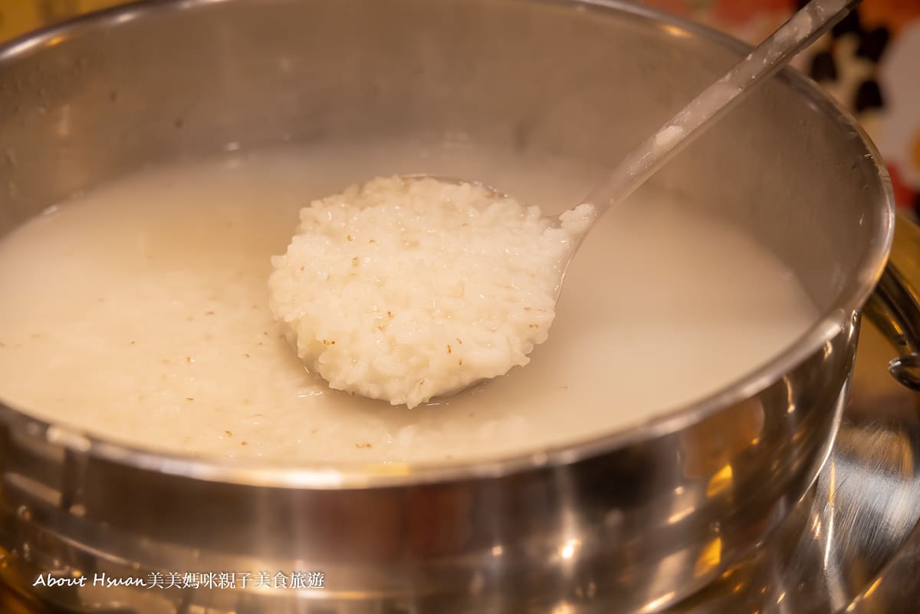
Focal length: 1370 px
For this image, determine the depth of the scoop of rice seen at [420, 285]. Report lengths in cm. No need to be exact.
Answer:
41 cm
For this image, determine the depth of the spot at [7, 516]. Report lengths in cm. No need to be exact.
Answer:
34 cm
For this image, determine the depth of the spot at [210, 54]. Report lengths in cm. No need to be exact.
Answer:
52 cm
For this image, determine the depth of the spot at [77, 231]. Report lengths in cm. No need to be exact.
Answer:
51 cm
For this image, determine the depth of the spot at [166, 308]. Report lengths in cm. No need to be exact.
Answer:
47 cm
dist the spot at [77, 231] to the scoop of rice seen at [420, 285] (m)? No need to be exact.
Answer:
0.16 m
